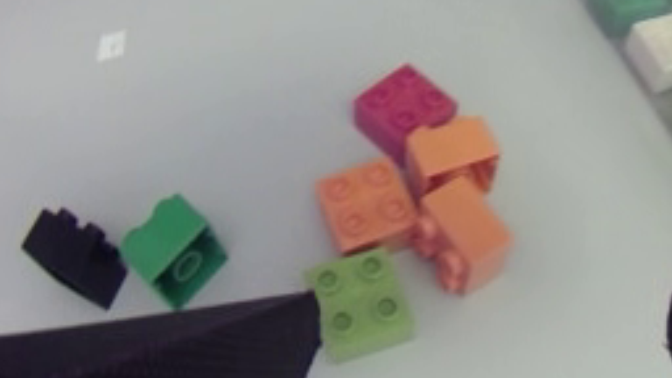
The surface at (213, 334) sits 2.9 inches from the camera.
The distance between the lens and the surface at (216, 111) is 10.9 inches.
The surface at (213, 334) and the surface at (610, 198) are 8.3 inches apart.
